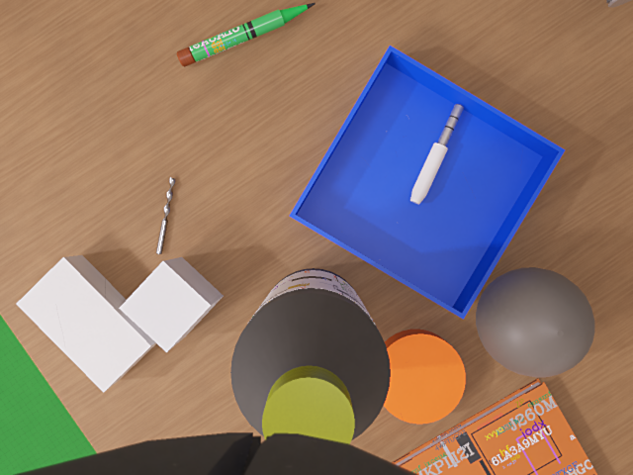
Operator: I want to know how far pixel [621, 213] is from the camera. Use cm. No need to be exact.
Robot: 32 cm.
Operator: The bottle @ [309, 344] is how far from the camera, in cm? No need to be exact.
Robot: 18 cm.
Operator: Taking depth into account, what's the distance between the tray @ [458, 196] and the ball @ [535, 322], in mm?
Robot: 99 mm.
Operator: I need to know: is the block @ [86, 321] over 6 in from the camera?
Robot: Yep.
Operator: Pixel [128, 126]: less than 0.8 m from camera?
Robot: Yep.
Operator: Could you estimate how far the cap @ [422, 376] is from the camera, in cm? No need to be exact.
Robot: 31 cm.
